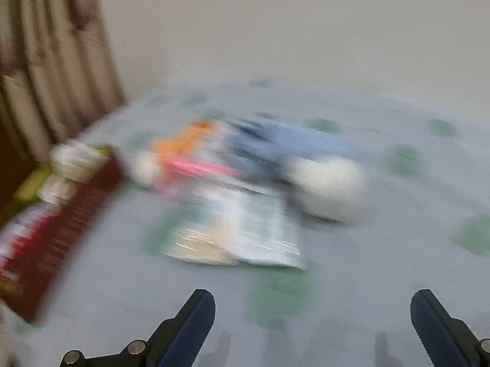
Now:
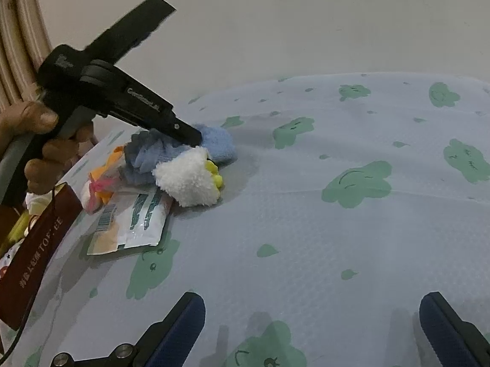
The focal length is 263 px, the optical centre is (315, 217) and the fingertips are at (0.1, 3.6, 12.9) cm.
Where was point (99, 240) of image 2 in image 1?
[194, 242]
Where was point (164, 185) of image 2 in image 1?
[313, 189]
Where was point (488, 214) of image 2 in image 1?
out of view
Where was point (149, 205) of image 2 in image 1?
[276, 212]
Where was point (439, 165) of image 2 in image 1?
out of view
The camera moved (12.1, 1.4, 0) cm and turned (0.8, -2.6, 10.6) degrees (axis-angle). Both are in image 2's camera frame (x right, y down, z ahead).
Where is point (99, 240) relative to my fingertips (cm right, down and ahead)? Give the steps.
In image 1: (194, 242)
Lens distortion: too large to triangulate
Depth by eye ≈ 17.8 cm
Right of the camera ≈ -19.6 cm
Down from the camera ≈ 2.0 cm
Offset = (right, down, depth) - fingertips = (-19.6, 2.0, 17.8) - (0.1, 3.6, 12.9) = (-19.7, -1.6, 4.9) cm
Between the fingers? no
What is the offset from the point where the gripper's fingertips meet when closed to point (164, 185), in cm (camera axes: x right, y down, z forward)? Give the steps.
In image 1: (313, 189)
Lens distortion: too large to triangulate
Depth by eye ≈ 18.1 cm
Right of the camera ≈ -11.8 cm
Down from the camera ≈ -2.5 cm
Offset = (right, down, depth) - fingertips = (-11.8, -2.5, 18.1) - (0.1, 3.6, 12.9) = (-11.9, -6.1, 5.2) cm
Between the fingers? no
